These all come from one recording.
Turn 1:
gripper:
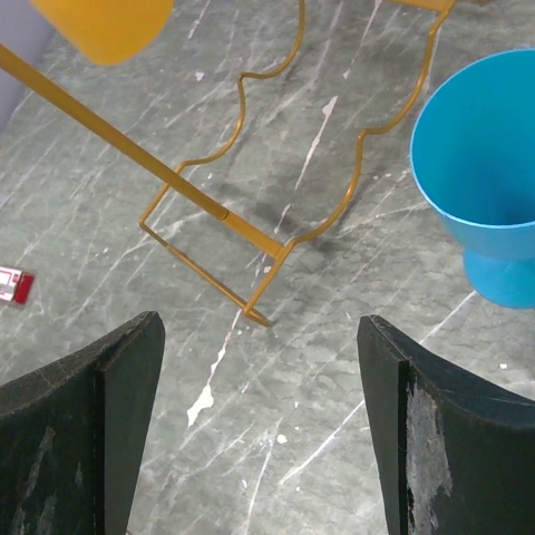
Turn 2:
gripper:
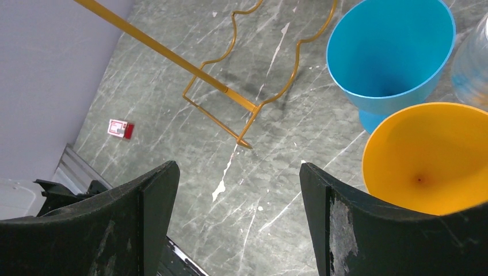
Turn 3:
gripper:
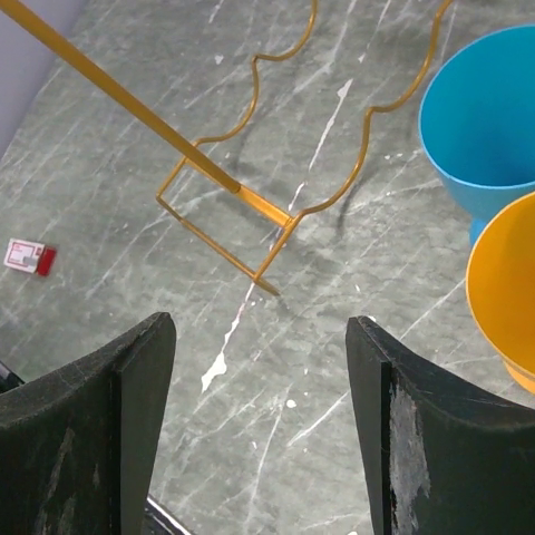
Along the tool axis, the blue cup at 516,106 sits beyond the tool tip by 156 millimeters.
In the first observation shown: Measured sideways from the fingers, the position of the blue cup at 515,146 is 132 millimeters right.
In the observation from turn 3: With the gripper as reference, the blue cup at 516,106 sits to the right.
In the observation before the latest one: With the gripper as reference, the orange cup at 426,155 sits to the right.
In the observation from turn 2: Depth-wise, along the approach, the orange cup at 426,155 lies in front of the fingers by 43 millimeters.
